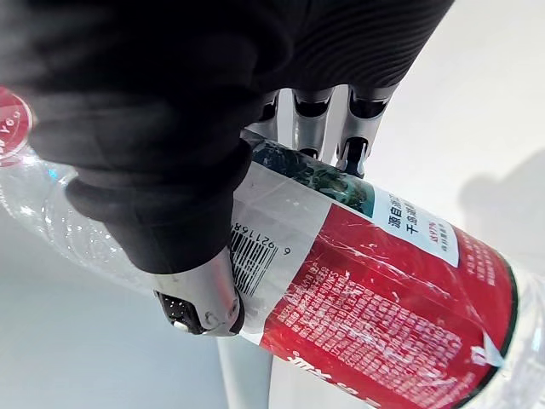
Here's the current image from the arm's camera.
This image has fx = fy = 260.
Find out if the bottle @ [341, 281] is farther than 30 millimeters from the camera
1) Yes 2) No

1

Give me the range from the camera to point [322, 219].
1) 21 millimeters 2) 88 millimeters 3) 43 millimeters 4) 182 millimeters

2

How far is it from point [373, 130] over to point [151, 266]?
1) 125 millimeters 2) 245 millimeters

1

Let me check the distance from point [284, 317] to point [322, 219].
1) 74 millimeters 2) 156 millimeters 3) 328 millimeters 4) 35 millimeters

4

Say how far point [423, 349] is from the bottle @ [341, 281].
1) 32 millimeters 2) 89 millimeters 3) 63 millimeters 4) 45 millimeters

1

